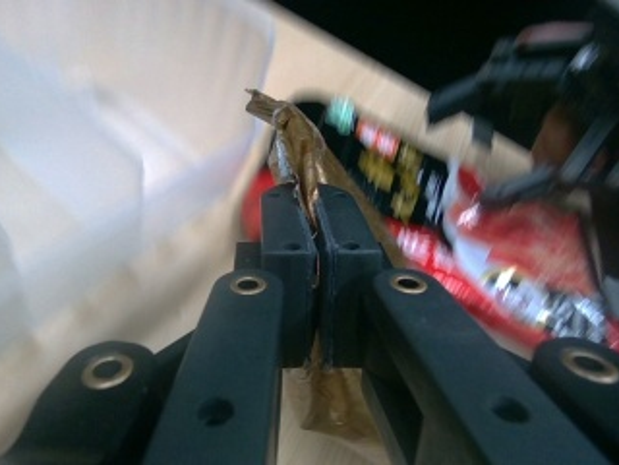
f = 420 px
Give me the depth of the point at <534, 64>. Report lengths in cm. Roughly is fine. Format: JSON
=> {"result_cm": 29}
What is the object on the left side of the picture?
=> It is a translucent whitish plastic container.
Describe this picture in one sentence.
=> A black gripper holds a crinkled brownish-gold wrapper above a light wooden surface, with a translucent plastic container on the left and blurry red and black packages on the right.
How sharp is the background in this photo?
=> Quite blurry.
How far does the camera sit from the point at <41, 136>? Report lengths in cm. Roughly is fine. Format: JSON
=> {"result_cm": 22}
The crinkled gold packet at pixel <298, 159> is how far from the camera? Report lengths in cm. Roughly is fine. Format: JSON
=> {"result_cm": 11}
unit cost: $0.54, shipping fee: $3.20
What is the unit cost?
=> The unit cost is $0.54.
